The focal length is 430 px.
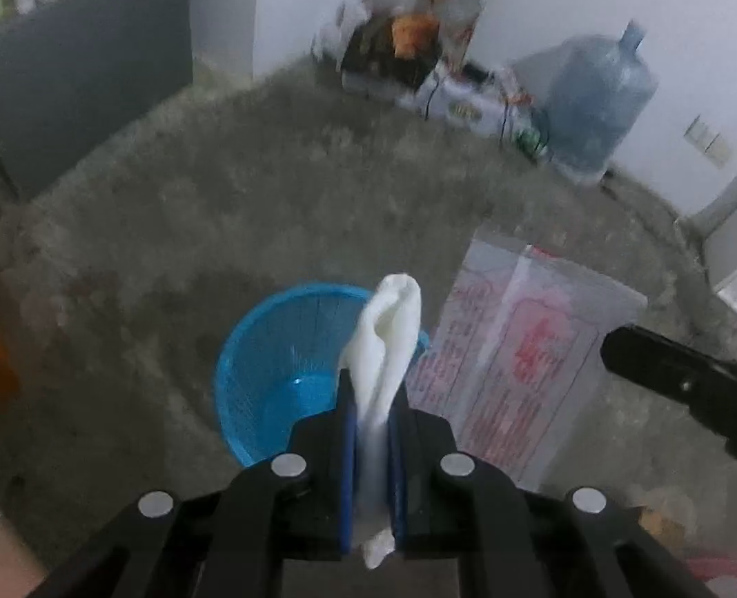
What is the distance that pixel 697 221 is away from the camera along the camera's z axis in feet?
3.771

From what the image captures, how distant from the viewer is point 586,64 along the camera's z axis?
2.893 feet

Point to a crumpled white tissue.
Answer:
[387, 335]

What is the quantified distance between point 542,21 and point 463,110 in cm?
41.5

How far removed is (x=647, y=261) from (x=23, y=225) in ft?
5.028

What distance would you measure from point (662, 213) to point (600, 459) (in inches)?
36.31

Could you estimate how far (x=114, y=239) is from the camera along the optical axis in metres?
0.702

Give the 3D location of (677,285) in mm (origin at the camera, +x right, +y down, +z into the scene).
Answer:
(889, -31, 986)

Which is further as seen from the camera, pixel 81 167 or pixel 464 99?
pixel 464 99

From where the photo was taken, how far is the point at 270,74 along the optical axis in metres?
1.048

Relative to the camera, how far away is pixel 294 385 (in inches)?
24.53

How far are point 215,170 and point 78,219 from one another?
0.314m

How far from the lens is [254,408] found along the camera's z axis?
0.536 metres

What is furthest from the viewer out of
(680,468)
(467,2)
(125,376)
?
(467,2)

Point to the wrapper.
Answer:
(515,349)

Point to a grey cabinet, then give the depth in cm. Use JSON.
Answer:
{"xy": [66, 38], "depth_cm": 53.2}

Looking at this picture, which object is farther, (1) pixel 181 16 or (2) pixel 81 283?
(1) pixel 181 16

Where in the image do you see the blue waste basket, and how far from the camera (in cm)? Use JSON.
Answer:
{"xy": [287, 370], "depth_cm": 60.4}

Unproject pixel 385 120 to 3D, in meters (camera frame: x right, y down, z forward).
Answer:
(0.044, -0.459, 1.029)

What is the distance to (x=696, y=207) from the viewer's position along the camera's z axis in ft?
3.689

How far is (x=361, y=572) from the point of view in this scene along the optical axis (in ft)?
1.721
